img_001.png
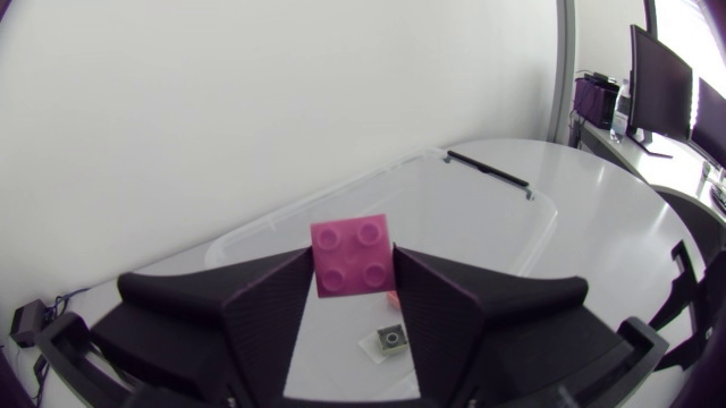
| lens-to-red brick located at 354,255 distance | 3.9 in |
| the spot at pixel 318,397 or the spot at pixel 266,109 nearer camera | the spot at pixel 318,397 |
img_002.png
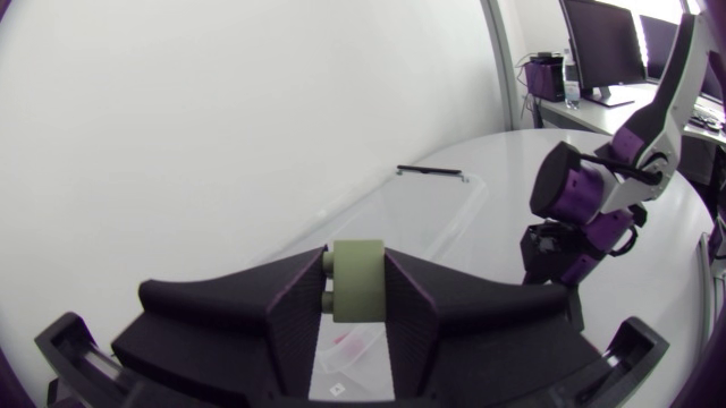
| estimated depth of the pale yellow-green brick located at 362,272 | 3.8 in |
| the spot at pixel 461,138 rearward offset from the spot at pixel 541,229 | 31.0 in |
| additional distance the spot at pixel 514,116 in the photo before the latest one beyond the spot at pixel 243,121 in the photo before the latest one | 18.5 in |
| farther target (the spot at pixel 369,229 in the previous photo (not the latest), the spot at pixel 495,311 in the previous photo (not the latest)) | the spot at pixel 369,229 in the previous photo (not the latest) |
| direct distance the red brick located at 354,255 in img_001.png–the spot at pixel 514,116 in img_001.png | 42.8 in |
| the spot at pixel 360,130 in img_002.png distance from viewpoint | 27.3 in |
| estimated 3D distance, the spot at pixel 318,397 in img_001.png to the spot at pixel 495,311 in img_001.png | 11.3 in |
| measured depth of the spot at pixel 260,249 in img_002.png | 22.7 in |
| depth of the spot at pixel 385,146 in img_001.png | 24.1 in |
